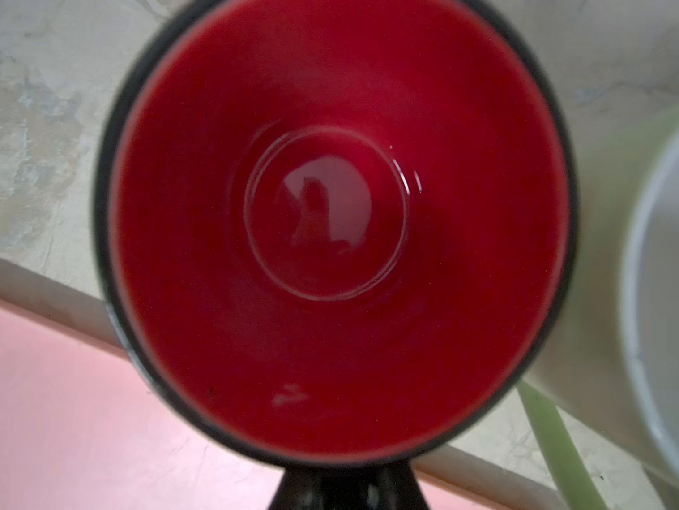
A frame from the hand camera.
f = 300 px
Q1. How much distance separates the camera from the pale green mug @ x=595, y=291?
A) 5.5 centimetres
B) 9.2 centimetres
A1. A

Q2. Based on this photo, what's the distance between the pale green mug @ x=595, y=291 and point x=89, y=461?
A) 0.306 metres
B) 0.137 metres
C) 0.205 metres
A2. C

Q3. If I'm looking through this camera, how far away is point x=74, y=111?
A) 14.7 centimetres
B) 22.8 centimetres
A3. A

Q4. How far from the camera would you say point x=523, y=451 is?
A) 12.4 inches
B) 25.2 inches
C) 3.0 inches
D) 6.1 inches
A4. D

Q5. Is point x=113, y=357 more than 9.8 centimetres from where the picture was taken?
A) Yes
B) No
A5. A

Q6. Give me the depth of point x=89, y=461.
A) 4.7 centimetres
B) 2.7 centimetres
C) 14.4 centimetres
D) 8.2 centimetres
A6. C

